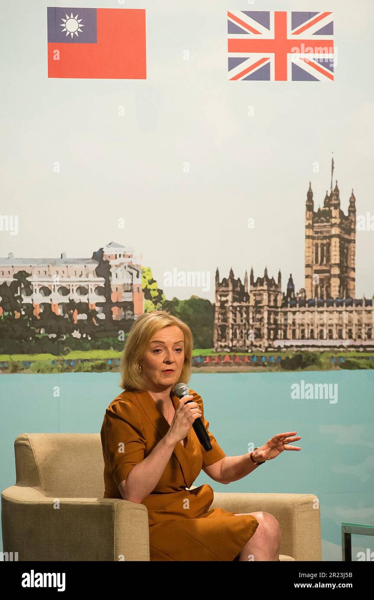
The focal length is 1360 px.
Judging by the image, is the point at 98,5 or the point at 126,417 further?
the point at 98,5

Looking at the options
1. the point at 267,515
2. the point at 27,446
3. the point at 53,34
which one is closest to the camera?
the point at 267,515

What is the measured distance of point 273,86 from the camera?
24.0ft

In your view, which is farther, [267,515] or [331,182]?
[331,182]

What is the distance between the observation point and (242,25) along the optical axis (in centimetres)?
728

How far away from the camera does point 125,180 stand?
7.23 metres

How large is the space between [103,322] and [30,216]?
0.68 meters

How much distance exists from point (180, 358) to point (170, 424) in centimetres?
23

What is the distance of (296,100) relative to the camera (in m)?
7.35

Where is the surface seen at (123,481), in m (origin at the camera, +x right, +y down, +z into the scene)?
(-0.20, 0.57, 4.31)

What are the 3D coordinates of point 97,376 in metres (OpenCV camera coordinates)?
(-0.48, 0.41, 7.24)

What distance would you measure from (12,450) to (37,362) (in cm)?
48

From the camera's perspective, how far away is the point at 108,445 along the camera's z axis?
447cm

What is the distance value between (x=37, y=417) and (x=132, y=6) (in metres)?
2.23

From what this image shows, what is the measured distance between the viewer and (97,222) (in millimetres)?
7199

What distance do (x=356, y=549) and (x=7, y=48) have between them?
10.7ft

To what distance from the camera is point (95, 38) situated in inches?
284

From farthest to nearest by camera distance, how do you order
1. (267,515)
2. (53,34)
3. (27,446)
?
1. (53,34)
2. (27,446)
3. (267,515)

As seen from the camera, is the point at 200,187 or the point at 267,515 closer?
the point at 267,515

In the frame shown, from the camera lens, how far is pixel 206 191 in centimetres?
729

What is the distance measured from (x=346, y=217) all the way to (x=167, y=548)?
11.2 ft

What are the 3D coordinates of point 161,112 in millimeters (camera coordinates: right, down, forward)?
(-135, -996, 7215)

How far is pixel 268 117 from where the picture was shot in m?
7.32
